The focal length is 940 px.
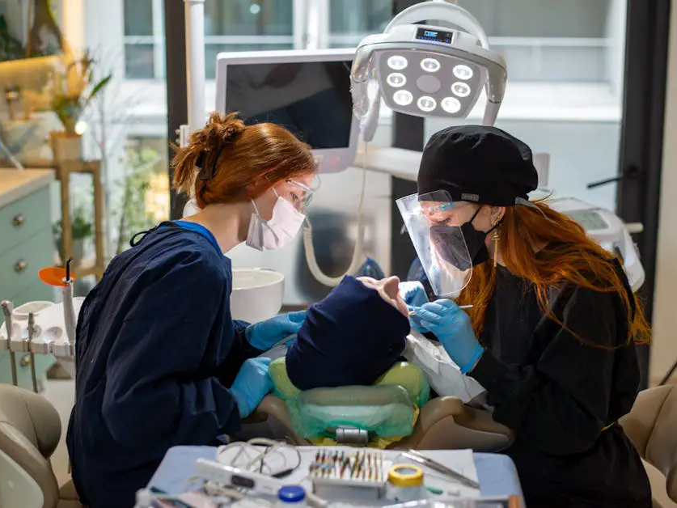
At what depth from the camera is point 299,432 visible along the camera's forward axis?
174 cm

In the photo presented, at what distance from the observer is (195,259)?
5.73 ft

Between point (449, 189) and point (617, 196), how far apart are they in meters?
2.03

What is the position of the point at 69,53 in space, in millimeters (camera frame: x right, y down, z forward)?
(-1065, -792, 3746)

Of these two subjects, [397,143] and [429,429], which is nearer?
[429,429]

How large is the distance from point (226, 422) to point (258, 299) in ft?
2.47

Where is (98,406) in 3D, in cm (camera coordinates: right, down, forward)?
(-44, 28, 175)

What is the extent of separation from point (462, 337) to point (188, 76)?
3.86 feet

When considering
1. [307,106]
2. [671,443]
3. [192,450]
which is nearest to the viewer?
[192,450]

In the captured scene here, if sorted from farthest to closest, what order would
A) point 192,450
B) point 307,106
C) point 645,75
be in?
point 645,75, point 307,106, point 192,450

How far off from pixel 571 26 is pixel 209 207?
2115 mm

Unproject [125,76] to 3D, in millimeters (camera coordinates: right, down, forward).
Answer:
(-840, -701, 3740)

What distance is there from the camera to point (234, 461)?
1.47 m

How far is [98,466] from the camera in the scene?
5.81 ft

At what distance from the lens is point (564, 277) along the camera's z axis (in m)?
1.81

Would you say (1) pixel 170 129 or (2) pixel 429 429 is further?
(1) pixel 170 129

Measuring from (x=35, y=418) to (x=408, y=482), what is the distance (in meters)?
0.90

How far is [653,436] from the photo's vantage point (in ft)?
6.40

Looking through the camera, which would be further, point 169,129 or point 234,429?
point 169,129

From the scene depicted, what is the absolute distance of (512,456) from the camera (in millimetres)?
1848

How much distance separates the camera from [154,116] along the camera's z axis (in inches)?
147

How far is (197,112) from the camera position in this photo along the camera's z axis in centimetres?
255

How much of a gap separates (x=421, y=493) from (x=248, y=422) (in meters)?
0.51
